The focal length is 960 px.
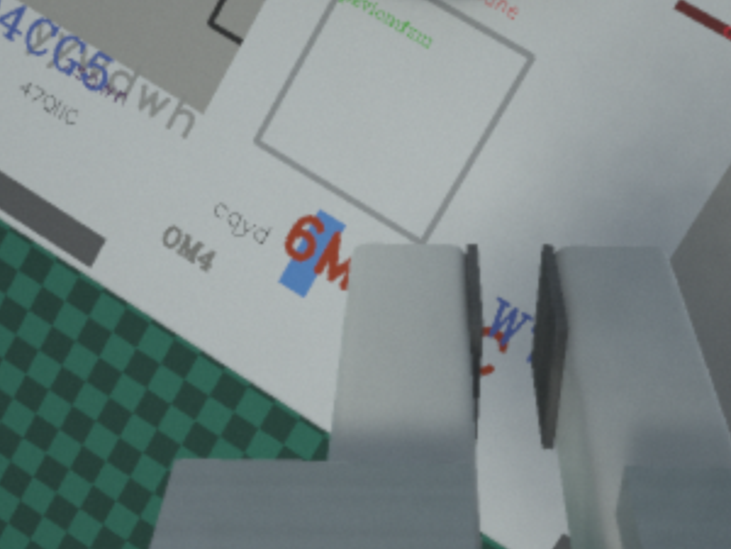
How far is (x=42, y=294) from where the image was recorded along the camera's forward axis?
1136 millimetres

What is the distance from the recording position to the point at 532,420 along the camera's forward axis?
0.345 m

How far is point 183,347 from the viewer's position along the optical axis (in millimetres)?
1104

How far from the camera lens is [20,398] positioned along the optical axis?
1.156 metres

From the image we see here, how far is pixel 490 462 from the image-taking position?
35.0cm
